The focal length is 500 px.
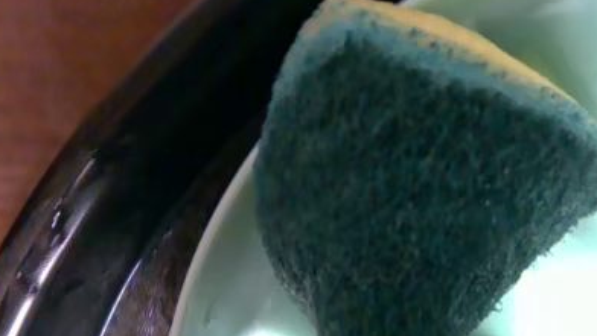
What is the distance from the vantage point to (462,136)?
0.233 ft

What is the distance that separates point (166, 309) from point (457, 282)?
57 millimetres

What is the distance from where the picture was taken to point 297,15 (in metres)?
0.08

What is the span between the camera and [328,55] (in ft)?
0.24

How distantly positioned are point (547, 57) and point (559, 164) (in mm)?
22

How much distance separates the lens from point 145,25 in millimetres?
90

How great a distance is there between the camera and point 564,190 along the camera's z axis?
7.4 cm

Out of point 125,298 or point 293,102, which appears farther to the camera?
point 125,298

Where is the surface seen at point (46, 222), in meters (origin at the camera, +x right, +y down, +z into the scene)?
(-0.045, 0.010, 0.097)

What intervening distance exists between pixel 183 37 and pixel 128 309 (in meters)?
0.05

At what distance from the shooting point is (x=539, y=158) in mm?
72

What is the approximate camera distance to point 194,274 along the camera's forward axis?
97mm

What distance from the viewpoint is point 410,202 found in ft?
0.24

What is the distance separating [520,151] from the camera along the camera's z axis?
7.2 cm

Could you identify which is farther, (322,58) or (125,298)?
(125,298)

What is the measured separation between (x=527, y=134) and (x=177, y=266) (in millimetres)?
67

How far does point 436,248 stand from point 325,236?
1.7 centimetres

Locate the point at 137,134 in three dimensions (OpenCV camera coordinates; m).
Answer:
(-0.027, -0.006, 0.091)

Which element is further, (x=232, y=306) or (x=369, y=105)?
(x=232, y=306)

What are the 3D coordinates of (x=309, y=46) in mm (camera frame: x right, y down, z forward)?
(2, -18, 75)
